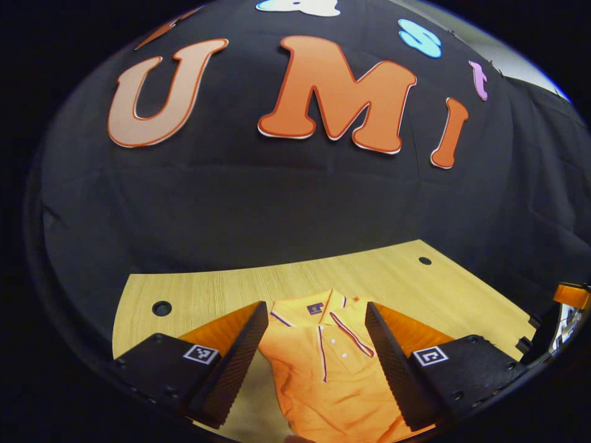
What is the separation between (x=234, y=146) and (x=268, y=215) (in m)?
0.207

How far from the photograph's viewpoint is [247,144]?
0.382 meters

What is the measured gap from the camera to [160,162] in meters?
0.346

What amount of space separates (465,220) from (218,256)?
1064 millimetres

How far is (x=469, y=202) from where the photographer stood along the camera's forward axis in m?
0.665

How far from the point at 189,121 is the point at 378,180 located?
50.4 cm

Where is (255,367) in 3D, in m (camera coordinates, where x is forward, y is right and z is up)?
(0.260, -0.083, -0.298)

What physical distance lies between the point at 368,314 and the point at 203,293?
0.440m

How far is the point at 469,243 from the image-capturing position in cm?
71.4

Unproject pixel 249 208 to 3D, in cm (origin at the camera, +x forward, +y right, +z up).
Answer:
(46.6, -11.1, 3.6)

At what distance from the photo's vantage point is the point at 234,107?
12.99 inches

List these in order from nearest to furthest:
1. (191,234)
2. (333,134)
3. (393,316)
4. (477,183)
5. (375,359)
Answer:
(393,316) < (375,359) < (333,134) < (191,234) < (477,183)

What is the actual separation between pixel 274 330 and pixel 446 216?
0.860 meters

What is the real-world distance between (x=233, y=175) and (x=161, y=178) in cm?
17.5

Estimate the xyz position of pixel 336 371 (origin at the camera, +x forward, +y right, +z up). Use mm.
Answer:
(252, 64, -310)

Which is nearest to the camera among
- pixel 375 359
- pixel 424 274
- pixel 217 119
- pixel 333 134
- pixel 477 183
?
pixel 375 359

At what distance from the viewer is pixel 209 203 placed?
0.432 m

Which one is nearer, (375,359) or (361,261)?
(375,359)

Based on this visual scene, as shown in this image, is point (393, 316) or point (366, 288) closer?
point (393, 316)

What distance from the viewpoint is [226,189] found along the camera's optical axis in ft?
1.397

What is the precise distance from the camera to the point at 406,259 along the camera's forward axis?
0.624 metres

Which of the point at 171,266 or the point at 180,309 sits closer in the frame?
the point at 180,309

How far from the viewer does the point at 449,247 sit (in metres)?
0.803
